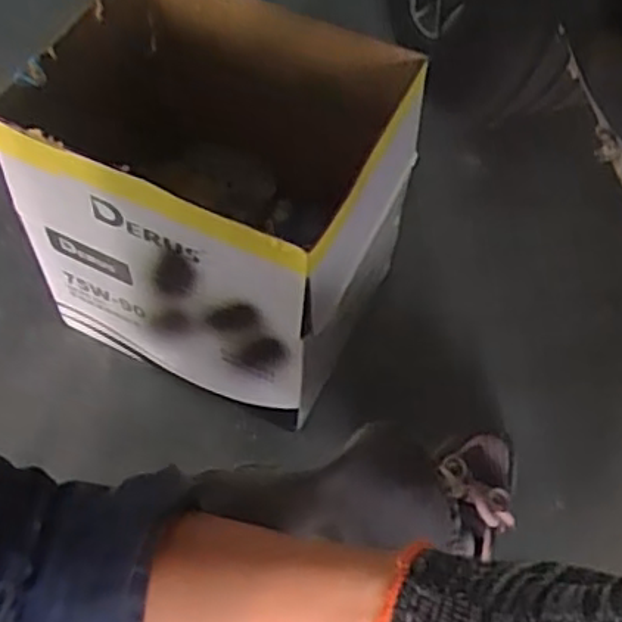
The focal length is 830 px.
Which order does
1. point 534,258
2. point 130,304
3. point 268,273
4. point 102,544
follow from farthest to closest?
point 534,258 > point 130,304 > point 268,273 > point 102,544

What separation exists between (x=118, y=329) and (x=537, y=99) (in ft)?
1.956

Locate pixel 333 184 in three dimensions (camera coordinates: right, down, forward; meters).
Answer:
(0.026, -0.144, 0.945)

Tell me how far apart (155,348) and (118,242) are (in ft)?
0.655

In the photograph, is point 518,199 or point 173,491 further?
point 518,199

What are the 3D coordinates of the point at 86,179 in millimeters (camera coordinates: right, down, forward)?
(-207, -121, 758)

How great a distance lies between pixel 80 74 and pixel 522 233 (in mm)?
621

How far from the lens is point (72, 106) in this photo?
0.816 metres

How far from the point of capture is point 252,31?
0.874 metres

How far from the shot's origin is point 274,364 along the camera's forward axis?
2.819 ft

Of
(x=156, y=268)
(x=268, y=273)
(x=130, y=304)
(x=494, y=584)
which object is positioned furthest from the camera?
(x=130, y=304)

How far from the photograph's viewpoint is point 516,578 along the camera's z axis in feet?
1.101

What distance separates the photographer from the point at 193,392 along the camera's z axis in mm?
1013

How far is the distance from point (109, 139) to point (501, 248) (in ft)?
1.927

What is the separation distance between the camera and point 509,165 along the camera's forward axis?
1.068m

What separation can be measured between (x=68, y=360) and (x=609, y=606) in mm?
871

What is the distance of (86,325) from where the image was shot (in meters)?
1.029

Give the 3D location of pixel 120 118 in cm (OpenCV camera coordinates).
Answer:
(-19.2, -19.3, 82.7)

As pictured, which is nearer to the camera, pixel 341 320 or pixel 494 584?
pixel 494 584

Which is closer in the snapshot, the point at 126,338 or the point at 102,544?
the point at 102,544

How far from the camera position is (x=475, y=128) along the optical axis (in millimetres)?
1054

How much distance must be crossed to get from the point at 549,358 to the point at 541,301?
8.69 inches

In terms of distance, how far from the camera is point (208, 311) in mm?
835
